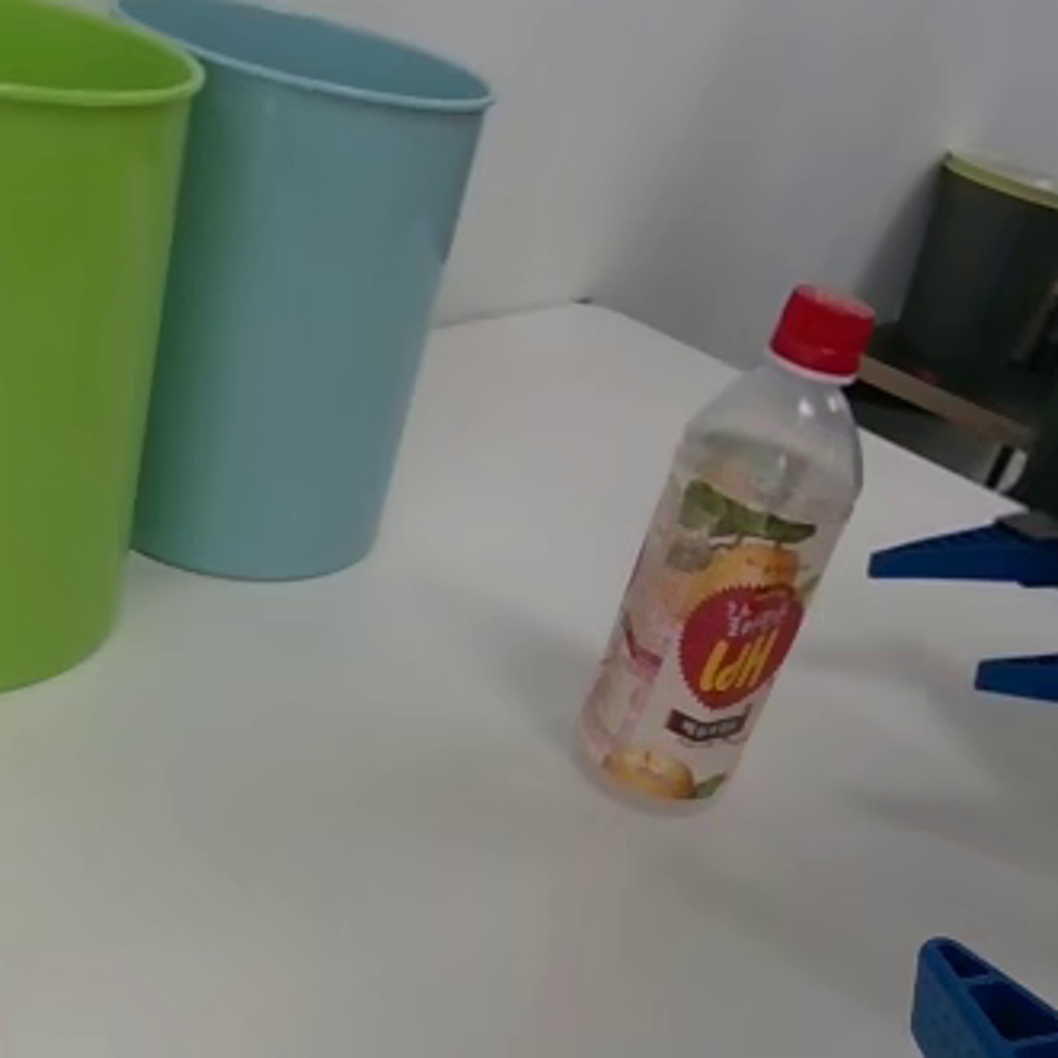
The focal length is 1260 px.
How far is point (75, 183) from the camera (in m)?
0.358
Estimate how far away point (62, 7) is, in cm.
43.6
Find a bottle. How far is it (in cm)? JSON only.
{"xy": [752, 509], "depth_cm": 41.7}
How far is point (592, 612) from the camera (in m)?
0.610
